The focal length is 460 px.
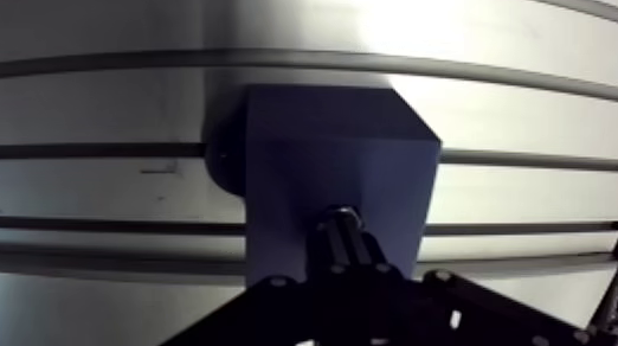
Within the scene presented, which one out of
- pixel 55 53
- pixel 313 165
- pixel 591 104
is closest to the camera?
pixel 313 165

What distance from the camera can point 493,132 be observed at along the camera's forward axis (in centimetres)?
24.7

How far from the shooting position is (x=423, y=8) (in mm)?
212

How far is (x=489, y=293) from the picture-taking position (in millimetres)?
125

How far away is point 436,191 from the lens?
26.1 cm

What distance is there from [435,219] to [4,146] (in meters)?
0.265

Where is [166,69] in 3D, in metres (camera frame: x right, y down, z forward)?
(-0.070, -0.052, 0.214)

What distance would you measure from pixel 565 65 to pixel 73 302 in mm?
341

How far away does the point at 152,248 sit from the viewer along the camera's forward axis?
0.862 ft

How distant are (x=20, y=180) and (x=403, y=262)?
218mm

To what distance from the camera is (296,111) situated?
18.8 cm

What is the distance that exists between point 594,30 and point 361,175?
0.183m

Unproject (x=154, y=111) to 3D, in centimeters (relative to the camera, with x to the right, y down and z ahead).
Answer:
(-7.9, -3.2, 22.3)

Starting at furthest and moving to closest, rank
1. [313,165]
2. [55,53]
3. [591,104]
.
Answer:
[591,104] > [55,53] > [313,165]

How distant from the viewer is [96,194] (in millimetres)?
241

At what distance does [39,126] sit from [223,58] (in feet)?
0.359

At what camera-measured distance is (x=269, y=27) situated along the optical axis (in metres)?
0.210

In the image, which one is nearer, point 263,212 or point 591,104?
point 263,212

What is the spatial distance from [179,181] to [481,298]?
174 millimetres

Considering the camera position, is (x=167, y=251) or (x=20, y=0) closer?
(x=20, y=0)

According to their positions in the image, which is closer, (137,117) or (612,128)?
(137,117)

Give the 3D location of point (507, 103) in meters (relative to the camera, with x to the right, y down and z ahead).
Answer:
(0.114, -0.040, 0.240)

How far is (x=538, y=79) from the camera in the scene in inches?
9.53
